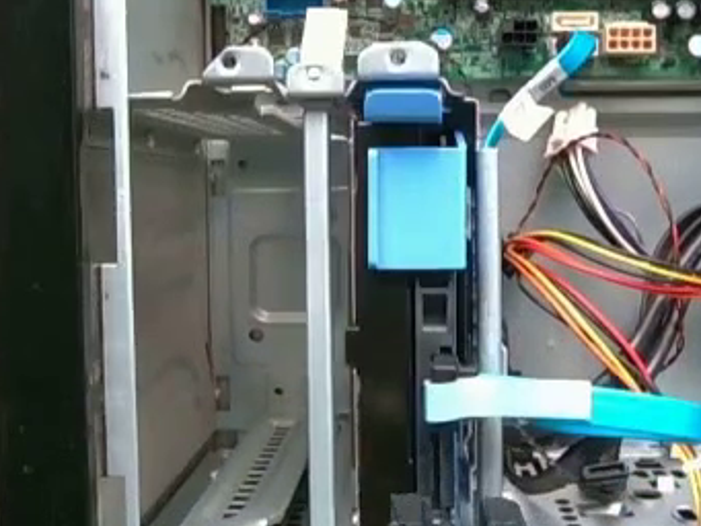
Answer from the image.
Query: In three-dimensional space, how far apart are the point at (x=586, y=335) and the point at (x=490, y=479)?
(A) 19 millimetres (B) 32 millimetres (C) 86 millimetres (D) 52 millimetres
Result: C
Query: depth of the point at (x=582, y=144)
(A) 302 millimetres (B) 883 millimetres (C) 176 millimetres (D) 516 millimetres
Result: A
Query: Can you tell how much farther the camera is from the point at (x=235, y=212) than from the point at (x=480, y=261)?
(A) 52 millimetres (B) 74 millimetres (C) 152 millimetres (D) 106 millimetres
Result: C
